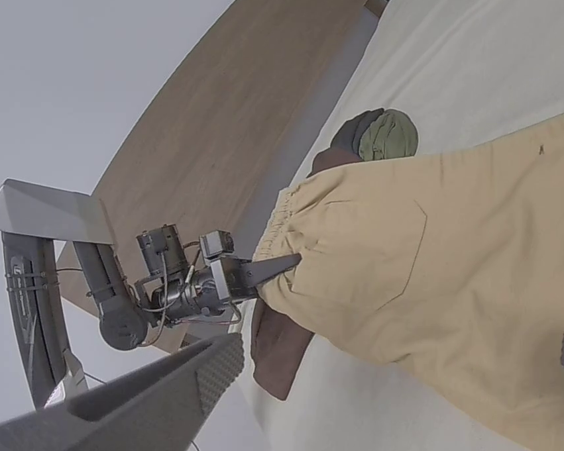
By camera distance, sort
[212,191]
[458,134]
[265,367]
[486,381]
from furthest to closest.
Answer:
[212,191] > [265,367] > [458,134] > [486,381]

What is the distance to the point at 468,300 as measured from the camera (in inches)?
9.71

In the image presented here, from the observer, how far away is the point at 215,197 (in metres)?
1.009

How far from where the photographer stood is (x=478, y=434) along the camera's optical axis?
0.206m

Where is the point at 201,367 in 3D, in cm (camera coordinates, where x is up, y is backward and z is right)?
(-3.5, -8.7, -2.1)

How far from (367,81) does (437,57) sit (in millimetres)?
324

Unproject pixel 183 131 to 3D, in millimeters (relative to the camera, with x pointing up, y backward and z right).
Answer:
(262, -1006, -294)

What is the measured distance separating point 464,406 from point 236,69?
1.076 meters

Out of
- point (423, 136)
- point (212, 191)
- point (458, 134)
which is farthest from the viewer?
point (212, 191)

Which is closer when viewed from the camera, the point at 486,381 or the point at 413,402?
the point at 486,381

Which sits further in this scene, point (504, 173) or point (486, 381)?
point (504, 173)

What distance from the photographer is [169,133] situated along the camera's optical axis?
3.272ft

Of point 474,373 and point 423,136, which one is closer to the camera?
point 474,373

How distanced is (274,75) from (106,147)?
0.553 metres

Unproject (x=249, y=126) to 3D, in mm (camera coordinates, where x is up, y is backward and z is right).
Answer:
(293, -1045, -106)

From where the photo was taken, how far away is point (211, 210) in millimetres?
1004

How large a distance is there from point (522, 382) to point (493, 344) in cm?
3.7

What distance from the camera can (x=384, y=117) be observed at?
544 mm

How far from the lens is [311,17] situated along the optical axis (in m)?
1.114

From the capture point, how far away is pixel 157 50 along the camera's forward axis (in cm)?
102.6

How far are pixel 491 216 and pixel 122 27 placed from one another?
3.940ft

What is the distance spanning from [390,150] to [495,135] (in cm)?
18.6

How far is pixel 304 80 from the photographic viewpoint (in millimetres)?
1096
